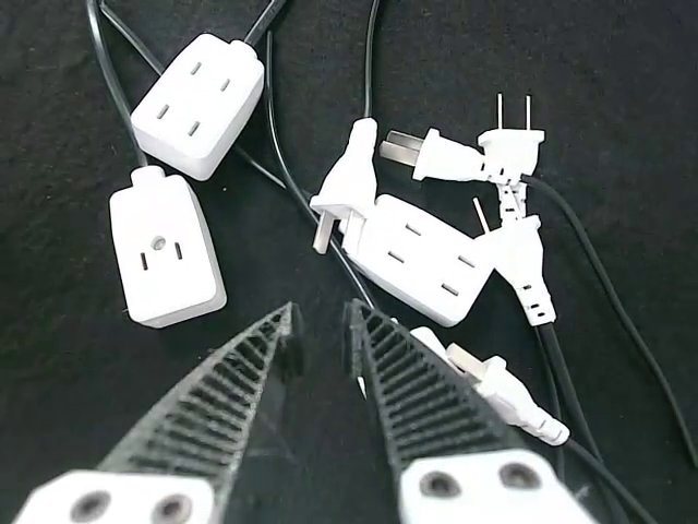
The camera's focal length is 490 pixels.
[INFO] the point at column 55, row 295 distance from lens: 184 millimeters
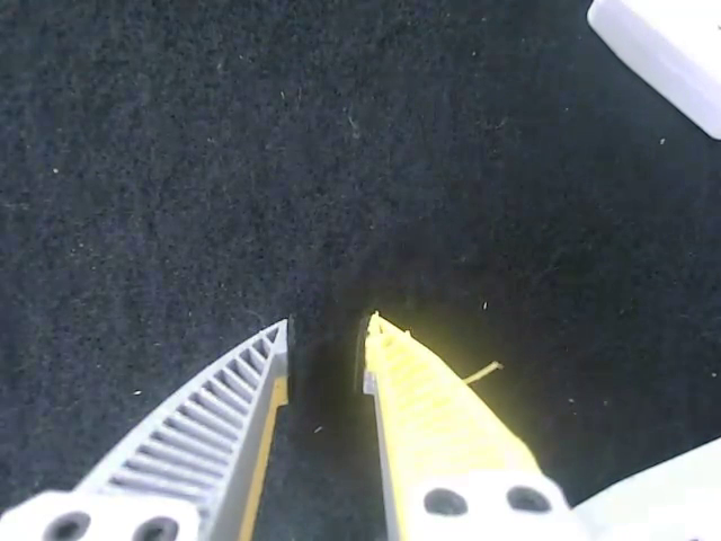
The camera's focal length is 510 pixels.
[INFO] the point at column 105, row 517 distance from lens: 66 millimeters
